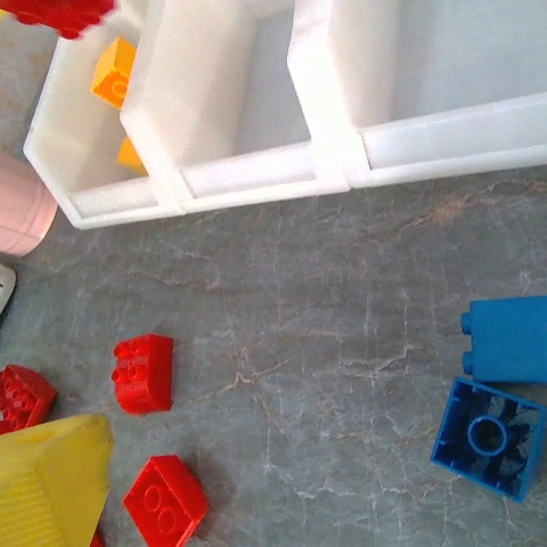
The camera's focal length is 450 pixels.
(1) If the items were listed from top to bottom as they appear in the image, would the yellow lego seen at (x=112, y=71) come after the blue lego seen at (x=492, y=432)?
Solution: No.
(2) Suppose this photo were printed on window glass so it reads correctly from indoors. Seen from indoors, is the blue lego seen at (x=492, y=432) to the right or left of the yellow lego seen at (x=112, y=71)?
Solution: Right.
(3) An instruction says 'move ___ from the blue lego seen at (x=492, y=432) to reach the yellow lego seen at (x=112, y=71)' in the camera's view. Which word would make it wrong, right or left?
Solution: Right.
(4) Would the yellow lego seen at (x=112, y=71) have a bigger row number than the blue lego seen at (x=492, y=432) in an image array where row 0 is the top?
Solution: No.
